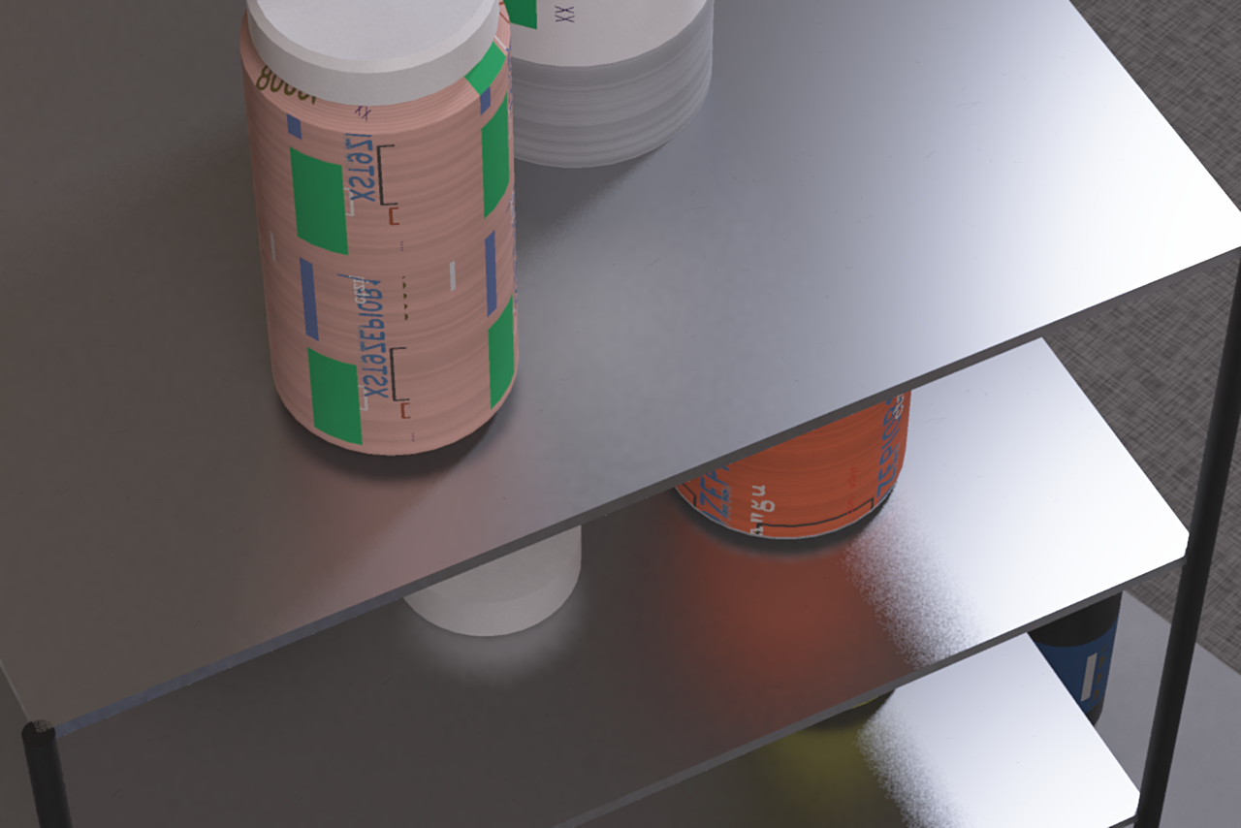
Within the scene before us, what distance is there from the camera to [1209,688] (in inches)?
59.81

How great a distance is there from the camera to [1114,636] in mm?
1473

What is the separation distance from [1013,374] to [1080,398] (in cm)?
2.2

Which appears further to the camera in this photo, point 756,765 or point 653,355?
point 756,765

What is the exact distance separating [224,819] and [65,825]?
0.416 ft

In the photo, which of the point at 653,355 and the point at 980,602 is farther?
the point at 980,602

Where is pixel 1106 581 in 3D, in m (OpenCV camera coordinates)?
(0.143, 0.049, 1.197)

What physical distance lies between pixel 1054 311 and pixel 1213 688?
471 mm

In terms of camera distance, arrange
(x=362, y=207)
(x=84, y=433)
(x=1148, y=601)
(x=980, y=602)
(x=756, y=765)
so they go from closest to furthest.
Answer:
(x=362, y=207) → (x=84, y=433) → (x=980, y=602) → (x=756, y=765) → (x=1148, y=601)

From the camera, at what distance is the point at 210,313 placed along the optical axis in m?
1.077

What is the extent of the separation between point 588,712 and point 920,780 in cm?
18.9

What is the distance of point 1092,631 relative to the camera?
145.1 cm

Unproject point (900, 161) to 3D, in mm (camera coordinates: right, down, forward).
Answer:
(76, -69, 1111)

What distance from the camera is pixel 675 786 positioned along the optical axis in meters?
1.318

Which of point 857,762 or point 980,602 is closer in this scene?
point 980,602

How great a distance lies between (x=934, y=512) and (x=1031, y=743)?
5.77 inches

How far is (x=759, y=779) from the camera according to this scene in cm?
132.0

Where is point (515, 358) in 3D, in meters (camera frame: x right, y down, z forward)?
(-0.027, -0.014, 1.050)

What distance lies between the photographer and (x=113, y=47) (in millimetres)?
1137

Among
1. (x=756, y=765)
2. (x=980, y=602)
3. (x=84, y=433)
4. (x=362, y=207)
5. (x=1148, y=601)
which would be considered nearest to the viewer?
(x=362, y=207)

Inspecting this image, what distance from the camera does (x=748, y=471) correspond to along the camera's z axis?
117.8cm

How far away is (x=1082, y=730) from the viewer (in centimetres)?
133.3

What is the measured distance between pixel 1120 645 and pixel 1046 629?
0.092 meters
